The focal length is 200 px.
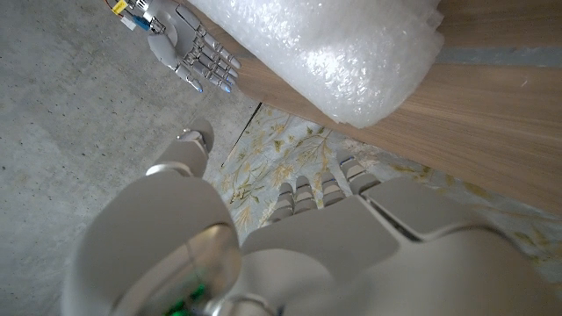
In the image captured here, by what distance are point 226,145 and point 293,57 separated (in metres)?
0.864

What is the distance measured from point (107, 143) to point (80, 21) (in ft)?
1.254

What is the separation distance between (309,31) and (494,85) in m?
0.206

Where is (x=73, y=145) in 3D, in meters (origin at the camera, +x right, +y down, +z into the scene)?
(-0.759, -0.063, 0.727)

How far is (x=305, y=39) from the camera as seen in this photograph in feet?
0.570

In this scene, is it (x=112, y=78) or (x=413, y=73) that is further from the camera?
(x=112, y=78)

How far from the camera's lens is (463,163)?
329 millimetres

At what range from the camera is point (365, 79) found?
0.167m

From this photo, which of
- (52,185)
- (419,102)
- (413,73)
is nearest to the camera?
(413,73)

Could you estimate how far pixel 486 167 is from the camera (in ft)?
0.993

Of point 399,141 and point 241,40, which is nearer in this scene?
point 241,40

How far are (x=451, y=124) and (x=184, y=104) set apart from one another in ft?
2.969

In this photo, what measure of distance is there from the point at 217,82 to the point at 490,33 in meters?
0.444

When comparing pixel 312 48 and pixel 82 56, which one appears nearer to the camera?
pixel 312 48

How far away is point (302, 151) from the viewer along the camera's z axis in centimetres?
62.5

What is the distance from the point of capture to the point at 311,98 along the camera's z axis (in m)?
0.217

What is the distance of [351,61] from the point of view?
16.5 cm

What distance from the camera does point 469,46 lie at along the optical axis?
192 mm

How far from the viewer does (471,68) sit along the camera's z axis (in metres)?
0.206

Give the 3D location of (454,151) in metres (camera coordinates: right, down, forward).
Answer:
(0.291, -0.018, 0.320)

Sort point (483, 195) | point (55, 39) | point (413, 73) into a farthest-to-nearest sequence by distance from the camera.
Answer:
point (55, 39) > point (483, 195) > point (413, 73)

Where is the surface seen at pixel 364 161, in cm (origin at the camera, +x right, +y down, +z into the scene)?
(21.4, -0.6, 47.6)

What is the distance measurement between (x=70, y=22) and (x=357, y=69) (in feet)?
3.095
